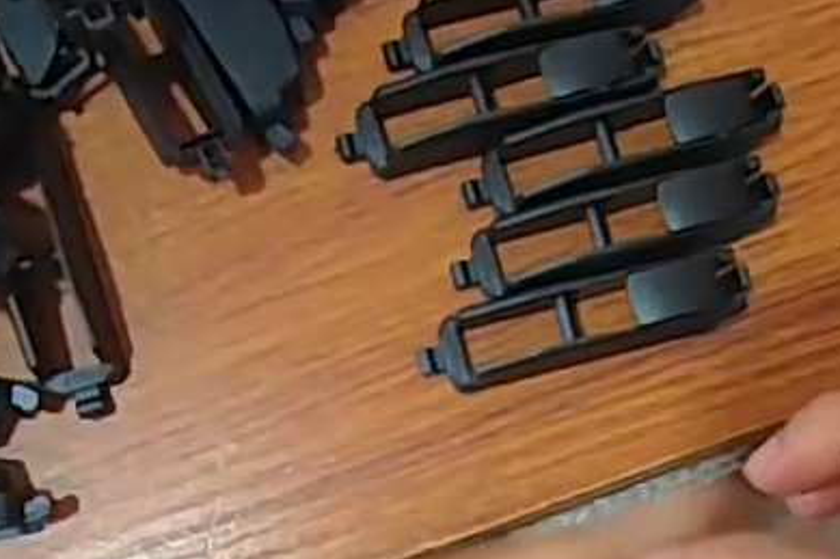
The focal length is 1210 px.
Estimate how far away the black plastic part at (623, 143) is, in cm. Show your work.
Edges: (463, 186), (783, 101)
True size ≈ 7.9 cm
Size in the image = √((783 - 463)² + (186 - 101)²) = 331 px
Depth = focal length × true size / size in the image = 1210 × 7.9 / 331 = 28.9 cm
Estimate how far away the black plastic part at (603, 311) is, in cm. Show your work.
Edges: (416, 363), (751, 283)
True size ≈ 8.0 cm
Size in the image = √((751 - 416)² + (363 - 283)²) = 344 px
Depth = focal length × true size / size in the image = 1210 × 8.0 / 344 = 28.1 cm
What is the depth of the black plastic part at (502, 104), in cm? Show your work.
Edges: (338, 143), (664, 59)
True size ≈ 8.0 cm
Size in the image = √((664 - 338)² + (143 - 59)²) = 337 px
Depth = focal length × true size / size in the image = 1210 × 8.0 / 337 = 28.7 cm
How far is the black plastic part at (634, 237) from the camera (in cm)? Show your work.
Edges: (451, 268), (779, 190)
True size ≈ 7.9 cm
Size in the image = √((779 - 451)² + (268 - 190)²) = 337 px
Depth = focal length × true size / size in the image = 1210 × 7.9 / 337 = 28.4 cm
